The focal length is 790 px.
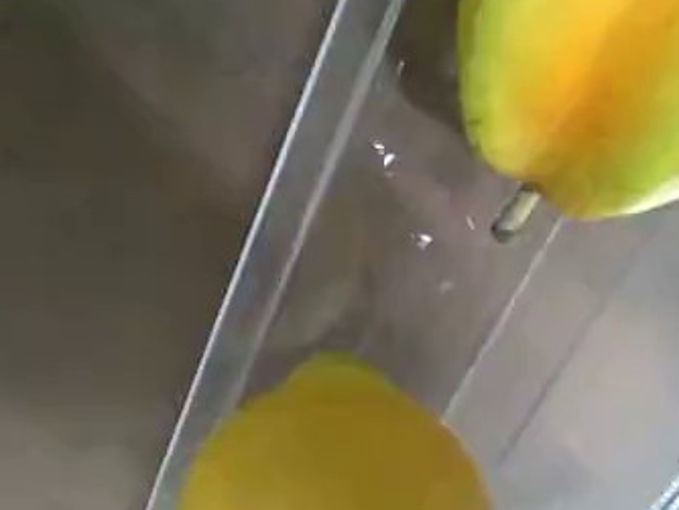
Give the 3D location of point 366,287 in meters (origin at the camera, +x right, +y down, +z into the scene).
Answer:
(0.007, 0.008, 0.196)

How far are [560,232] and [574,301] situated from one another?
2.4 centimetres

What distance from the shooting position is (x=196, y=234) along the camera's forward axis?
180 mm

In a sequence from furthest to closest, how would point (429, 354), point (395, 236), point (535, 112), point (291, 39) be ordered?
point (429, 354), point (395, 236), point (291, 39), point (535, 112)

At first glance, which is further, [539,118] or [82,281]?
[82,281]

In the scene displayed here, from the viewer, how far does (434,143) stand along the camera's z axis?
178 mm

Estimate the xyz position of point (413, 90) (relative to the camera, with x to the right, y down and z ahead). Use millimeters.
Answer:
(16, -35, 171)

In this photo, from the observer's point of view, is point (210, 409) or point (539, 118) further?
point (210, 409)

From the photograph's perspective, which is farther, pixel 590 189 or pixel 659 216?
pixel 659 216

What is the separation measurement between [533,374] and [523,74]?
122 mm

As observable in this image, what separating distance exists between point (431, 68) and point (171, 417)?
0.11 meters

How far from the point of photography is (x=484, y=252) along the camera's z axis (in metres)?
0.20

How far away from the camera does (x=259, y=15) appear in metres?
0.16

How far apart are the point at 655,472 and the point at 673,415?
27mm

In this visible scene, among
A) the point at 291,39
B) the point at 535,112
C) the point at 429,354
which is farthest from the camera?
the point at 429,354

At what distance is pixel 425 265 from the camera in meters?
0.20

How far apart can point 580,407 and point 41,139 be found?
6.60 inches

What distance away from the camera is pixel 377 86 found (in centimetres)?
16.9

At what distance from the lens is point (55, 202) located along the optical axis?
16.9cm

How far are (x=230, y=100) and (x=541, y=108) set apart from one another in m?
0.07

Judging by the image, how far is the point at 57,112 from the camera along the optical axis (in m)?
0.16

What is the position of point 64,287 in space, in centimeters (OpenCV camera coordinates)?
(-6.2, 0.8, 18.0)

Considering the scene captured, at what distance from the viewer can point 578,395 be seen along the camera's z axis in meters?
0.23
